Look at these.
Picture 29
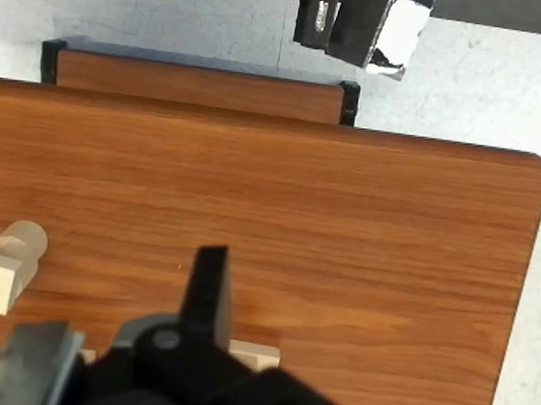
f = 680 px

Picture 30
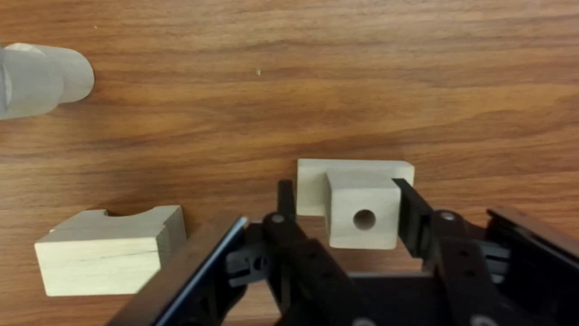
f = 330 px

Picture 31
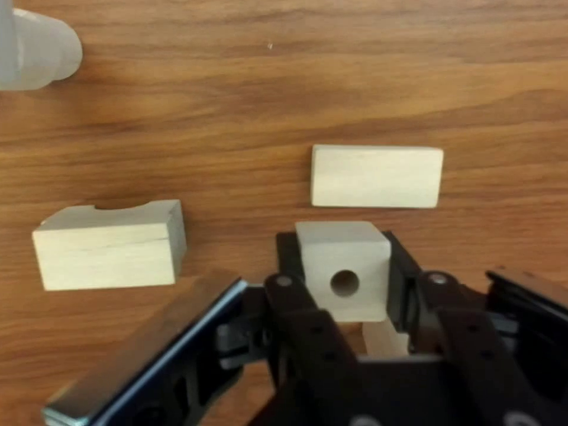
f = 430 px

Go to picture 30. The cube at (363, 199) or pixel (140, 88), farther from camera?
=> pixel (140, 88)
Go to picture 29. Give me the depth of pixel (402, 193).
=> 0.45 meters
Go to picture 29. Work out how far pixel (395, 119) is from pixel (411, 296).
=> 0.90 meters
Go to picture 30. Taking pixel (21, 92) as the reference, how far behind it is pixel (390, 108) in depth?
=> 0.04 meters
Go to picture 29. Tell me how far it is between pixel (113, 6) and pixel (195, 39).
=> 0.16 meters
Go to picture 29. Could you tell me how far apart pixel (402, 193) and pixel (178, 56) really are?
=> 0.95 meters
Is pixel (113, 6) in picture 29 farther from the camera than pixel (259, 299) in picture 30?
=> yes
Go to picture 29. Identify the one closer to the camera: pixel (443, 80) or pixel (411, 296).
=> pixel (411, 296)
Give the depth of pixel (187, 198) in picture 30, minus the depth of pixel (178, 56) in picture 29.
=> -1.13 meters
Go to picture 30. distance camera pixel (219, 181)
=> 0.19 meters
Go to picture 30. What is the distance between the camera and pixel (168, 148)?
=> 0.19 meters
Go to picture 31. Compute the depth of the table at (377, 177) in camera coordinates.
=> 0.21 meters
